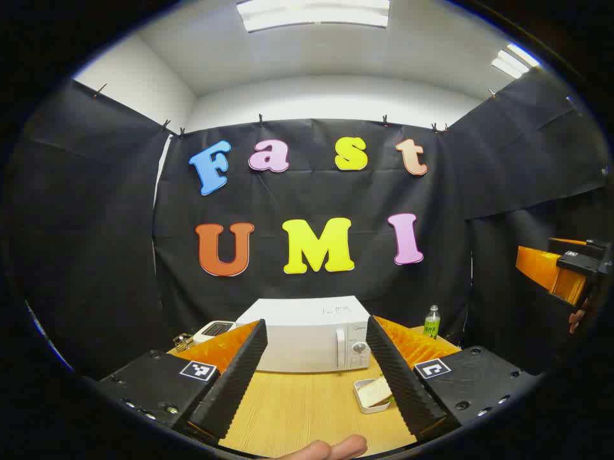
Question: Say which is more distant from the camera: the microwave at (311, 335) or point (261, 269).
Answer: Point (261, 269)

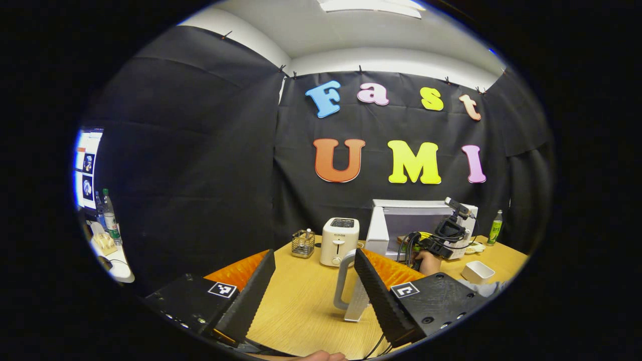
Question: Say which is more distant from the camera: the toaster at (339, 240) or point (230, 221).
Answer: Point (230, 221)

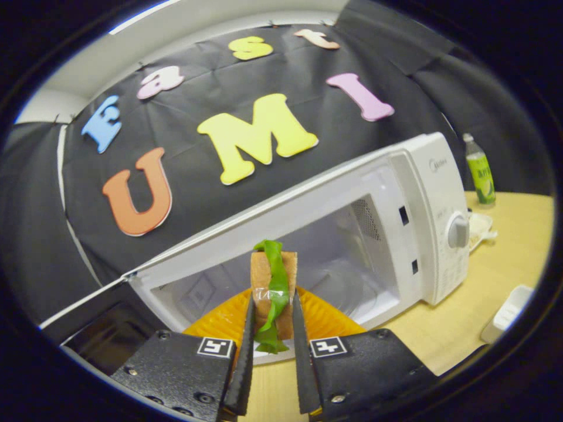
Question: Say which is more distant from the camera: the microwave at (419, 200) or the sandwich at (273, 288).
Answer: The microwave

